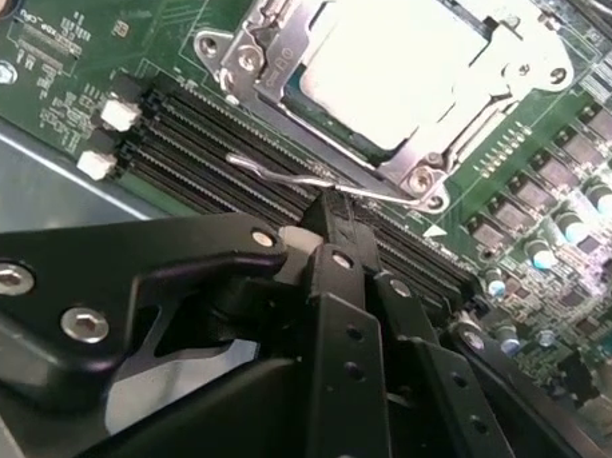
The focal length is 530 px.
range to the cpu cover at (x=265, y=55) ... 16.3 centimetres.
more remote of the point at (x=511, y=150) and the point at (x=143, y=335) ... The point at (x=511, y=150).
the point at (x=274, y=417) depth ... 7.4 centimetres.
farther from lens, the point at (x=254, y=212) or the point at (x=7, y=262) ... The point at (x=254, y=212).
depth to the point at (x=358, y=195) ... 19.2 centimetres.
